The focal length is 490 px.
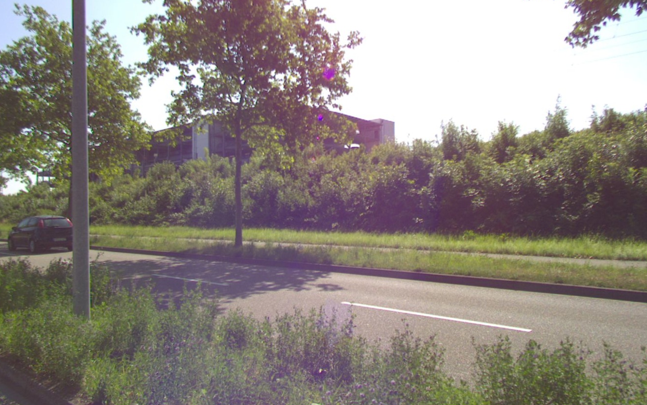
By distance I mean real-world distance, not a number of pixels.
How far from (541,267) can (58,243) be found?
1660cm

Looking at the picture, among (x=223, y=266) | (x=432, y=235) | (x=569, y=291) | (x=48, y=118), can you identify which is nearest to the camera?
(x=569, y=291)

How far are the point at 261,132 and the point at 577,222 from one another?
13.0 metres

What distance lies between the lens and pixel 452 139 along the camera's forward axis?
98.5 ft

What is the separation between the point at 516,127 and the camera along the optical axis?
28.2 meters

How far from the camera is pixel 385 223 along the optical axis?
26.2 meters

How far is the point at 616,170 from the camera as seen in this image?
778 inches

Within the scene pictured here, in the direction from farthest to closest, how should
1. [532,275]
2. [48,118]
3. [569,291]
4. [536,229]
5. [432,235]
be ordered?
[48,118]
[432,235]
[536,229]
[532,275]
[569,291]

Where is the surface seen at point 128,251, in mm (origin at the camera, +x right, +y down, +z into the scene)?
(-7610, 1844, 18624)

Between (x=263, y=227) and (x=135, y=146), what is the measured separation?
32.6 feet

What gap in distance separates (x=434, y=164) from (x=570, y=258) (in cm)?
1411

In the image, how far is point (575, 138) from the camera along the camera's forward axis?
2299 cm

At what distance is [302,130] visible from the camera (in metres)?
19.6

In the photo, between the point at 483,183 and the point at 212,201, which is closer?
the point at 483,183

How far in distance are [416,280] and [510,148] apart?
17.3m

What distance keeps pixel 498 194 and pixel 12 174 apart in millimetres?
34811

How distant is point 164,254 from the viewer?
55.3ft

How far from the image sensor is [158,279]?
36.1ft

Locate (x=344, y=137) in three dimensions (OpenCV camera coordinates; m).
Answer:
(0.74, -2.28, 17.68)

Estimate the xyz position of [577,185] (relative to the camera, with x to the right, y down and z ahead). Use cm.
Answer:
(1097, -73, 2174)

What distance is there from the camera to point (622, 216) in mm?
18948

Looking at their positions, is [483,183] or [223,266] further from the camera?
[483,183]

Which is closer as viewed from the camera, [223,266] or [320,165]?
[223,266]
